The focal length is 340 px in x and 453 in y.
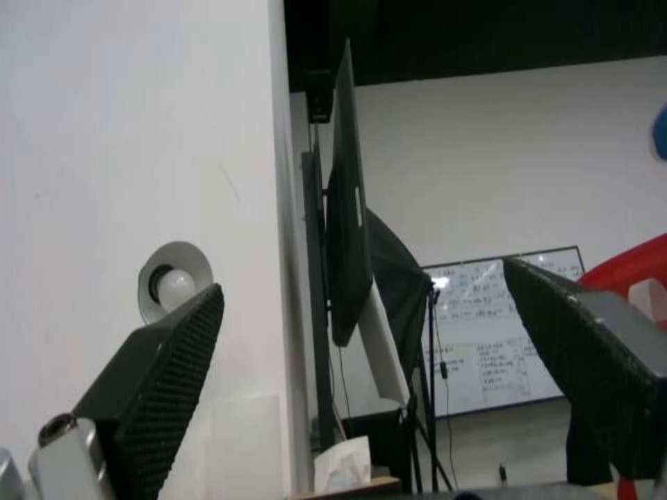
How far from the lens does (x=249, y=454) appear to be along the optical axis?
712mm

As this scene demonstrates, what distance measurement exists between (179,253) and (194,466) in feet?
1.288

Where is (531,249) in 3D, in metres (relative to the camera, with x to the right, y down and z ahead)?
(1.738, -0.042, 2.957)

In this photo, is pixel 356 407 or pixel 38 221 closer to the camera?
pixel 38 221

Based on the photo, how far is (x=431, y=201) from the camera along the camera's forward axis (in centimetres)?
306.7

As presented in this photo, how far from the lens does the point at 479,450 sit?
2.673 meters

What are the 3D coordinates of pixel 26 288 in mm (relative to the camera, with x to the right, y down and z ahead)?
(-746, 58, 807)

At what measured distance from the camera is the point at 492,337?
2.626 meters

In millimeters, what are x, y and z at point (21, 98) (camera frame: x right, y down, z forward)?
(-875, -331, 931)

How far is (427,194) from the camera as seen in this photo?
3085mm

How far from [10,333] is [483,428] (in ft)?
9.487

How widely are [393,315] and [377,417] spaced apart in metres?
1.390

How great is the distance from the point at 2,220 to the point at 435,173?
2957mm

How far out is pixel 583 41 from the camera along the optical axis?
340.8 centimetres

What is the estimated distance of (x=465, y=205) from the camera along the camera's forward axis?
306.0 cm

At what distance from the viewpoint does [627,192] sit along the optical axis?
10.270 ft

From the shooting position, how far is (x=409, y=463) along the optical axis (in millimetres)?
2383

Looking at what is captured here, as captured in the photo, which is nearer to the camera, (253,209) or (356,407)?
(253,209)

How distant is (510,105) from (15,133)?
370.9 cm

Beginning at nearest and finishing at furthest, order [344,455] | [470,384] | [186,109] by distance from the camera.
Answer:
[344,455] < [186,109] < [470,384]

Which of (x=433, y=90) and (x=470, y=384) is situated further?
(x=433, y=90)

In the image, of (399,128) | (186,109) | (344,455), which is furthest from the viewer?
(399,128)

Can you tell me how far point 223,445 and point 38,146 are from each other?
792 millimetres
